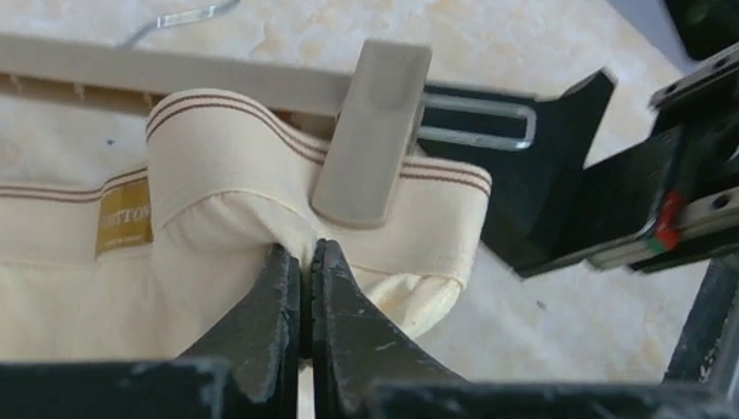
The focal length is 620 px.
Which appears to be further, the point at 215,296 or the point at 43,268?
the point at 43,268

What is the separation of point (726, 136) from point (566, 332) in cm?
18.6

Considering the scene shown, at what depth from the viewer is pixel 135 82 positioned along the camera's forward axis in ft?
0.645

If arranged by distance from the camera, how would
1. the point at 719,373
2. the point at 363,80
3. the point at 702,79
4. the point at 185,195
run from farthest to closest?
the point at 719,373 → the point at 702,79 → the point at 363,80 → the point at 185,195

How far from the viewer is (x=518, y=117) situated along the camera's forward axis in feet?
0.754

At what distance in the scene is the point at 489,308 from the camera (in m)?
0.347

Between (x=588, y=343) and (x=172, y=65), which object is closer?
(x=172, y=65)

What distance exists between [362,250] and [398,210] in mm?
14

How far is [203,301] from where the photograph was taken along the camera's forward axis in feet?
0.488

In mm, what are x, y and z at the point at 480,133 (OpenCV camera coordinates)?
(38, -27, 219)

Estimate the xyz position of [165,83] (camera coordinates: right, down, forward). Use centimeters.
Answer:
(-6.7, -4.1, 19.4)

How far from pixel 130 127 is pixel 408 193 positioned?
18.3 centimetres

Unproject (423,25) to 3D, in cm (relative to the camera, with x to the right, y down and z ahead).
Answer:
(3.6, -12.4, 41.3)

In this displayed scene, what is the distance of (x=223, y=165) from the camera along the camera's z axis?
0.482 feet

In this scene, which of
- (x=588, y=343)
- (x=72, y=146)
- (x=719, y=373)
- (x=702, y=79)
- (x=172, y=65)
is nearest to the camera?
(x=172, y=65)

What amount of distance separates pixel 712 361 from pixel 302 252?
14.44 inches

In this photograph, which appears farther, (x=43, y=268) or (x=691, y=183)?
(x=43, y=268)

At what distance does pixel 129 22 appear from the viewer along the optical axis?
0.312 m

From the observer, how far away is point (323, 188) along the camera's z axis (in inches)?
6.29

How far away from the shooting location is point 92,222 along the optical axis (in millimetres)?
254

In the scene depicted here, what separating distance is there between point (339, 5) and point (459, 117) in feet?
0.664

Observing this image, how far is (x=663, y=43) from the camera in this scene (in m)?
0.540

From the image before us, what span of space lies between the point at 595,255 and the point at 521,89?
0.248 m
